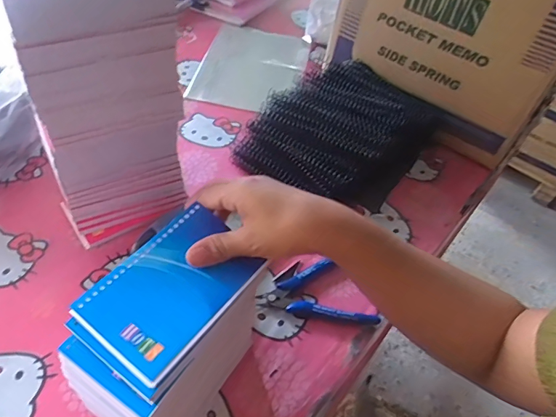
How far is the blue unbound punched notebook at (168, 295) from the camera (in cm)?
33.3
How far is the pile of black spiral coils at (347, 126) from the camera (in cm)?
60.6
